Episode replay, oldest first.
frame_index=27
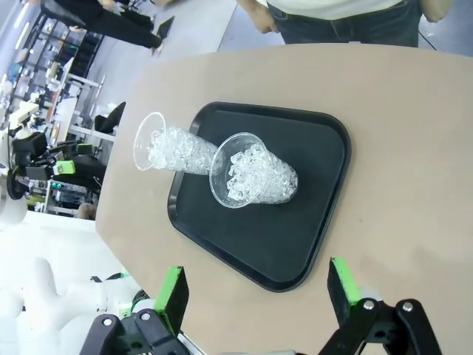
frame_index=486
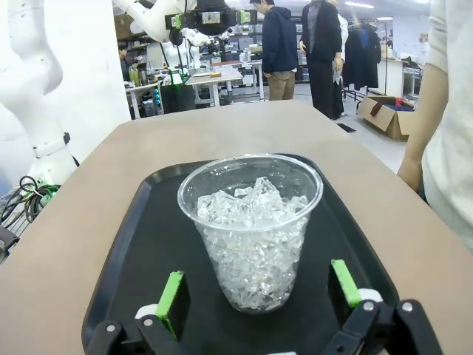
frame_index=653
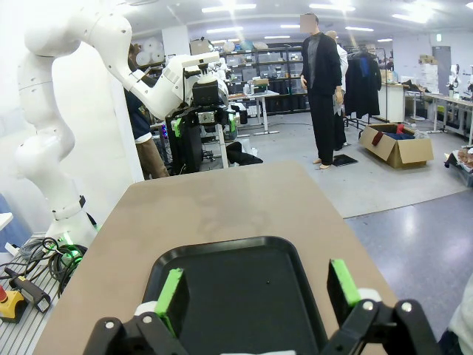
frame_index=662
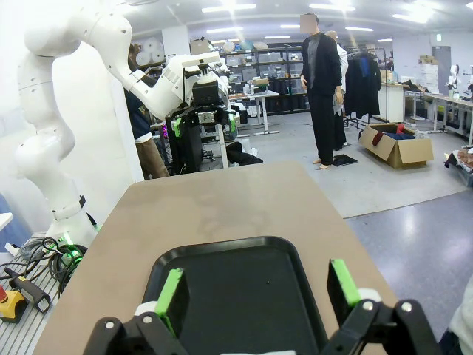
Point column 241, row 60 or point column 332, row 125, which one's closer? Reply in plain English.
Closer: point column 332, row 125
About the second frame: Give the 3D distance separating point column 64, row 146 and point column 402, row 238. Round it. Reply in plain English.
About 0.78 metres apart.
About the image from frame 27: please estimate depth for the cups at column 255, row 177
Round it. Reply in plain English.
Estimated at 0.31 metres.
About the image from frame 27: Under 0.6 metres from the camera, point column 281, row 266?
yes
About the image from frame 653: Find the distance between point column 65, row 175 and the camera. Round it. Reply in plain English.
The depth is 0.70 metres.
